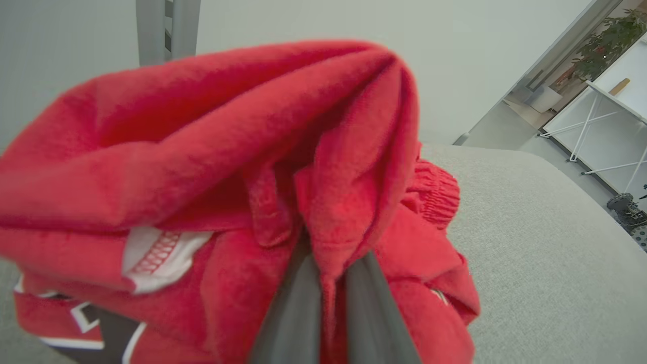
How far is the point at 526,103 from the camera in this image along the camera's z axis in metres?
3.361

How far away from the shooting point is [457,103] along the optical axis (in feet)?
2.478

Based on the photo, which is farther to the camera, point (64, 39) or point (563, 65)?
point (563, 65)

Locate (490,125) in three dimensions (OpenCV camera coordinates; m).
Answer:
(1.614, -0.732, 2.360)

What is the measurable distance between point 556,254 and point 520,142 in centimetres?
279.9

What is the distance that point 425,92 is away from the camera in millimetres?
672

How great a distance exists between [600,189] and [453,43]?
3196 mm

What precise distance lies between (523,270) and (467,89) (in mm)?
662

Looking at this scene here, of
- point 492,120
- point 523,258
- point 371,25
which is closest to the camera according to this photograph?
point 523,258

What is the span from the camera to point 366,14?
470 mm

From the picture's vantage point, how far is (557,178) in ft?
1.728

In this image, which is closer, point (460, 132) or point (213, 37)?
point (213, 37)

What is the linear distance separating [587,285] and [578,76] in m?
4.139

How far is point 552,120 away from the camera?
2.826 metres

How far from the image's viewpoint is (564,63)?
9.672 ft

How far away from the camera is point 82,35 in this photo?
0.333 m

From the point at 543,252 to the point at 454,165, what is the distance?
0.523 ft

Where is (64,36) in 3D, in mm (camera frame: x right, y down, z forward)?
(-379, -239, 324)

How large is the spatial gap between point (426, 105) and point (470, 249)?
59.2 centimetres

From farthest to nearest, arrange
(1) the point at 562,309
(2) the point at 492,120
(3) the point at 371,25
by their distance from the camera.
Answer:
(2) the point at 492,120, (3) the point at 371,25, (1) the point at 562,309

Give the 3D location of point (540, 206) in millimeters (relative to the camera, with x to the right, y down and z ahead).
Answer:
(340, 9, 377)

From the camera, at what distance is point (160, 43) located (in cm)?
38.5
